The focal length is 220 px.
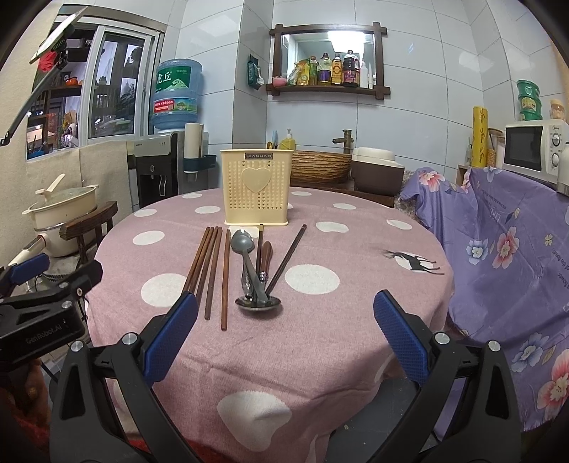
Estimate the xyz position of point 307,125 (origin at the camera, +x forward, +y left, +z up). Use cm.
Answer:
(125.7, -14.3, 65.4)

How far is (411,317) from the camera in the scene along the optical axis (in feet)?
0.259

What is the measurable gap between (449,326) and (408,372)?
0.789 metres

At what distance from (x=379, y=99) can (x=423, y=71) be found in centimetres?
38.9

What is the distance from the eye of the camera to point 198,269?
276 mm

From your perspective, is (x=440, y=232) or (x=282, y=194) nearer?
(x=282, y=194)

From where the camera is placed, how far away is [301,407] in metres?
0.133

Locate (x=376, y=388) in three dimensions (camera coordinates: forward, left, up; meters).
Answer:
(0.184, -0.104, -0.179)

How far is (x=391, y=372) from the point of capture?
191 mm

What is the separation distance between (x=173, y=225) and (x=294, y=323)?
35.7 centimetres

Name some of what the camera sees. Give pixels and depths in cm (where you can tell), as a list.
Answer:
- dark chopstick (296, 242): 37.1 cm
- round table (356, 249): 36.0 cm
- cream perforated utensil holder (257, 187): 41.9 cm
- microwave (533, 150)

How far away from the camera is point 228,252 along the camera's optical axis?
328 millimetres

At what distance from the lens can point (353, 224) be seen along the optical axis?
480mm

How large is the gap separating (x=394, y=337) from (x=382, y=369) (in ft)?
0.479

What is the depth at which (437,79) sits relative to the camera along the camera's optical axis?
85.1 cm

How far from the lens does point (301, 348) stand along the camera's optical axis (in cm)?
17.0

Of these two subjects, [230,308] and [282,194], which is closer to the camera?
[230,308]

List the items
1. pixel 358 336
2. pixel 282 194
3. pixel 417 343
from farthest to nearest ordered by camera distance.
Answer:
1. pixel 282 194
2. pixel 358 336
3. pixel 417 343
